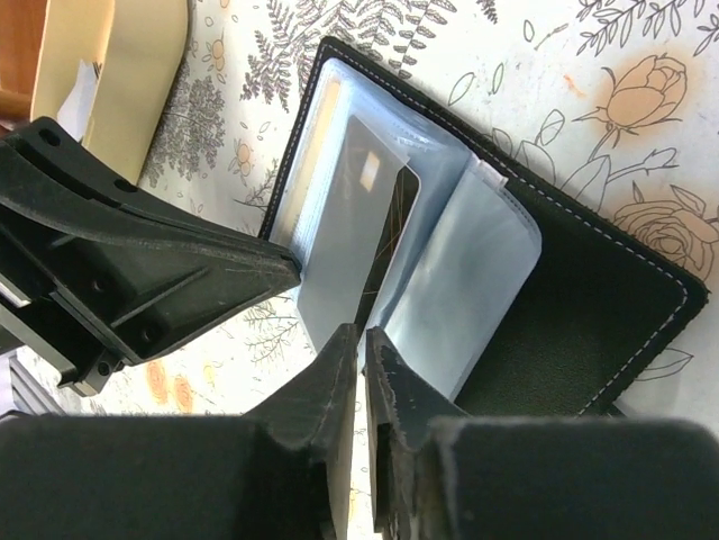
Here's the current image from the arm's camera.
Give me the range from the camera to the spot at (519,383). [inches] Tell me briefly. In this image, the depth of the spot at (519,383) is roughly 5.9 inches.
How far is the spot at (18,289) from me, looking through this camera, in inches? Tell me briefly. Looking through the camera, the spot at (18,289) is about 6.9 inches away.
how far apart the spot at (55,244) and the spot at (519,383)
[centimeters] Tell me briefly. The real-world distance between the spot at (55,244) and the spot at (519,383) is approximately 17.4 centimeters.
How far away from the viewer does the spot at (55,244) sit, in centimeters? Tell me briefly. The spot at (55,244) sits 18.3 centimeters from the camera.
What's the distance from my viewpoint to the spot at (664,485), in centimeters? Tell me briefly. Along the camera's viewing axis, the spot at (664,485) is 3.0 centimeters out.
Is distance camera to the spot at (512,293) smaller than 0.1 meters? Nope.
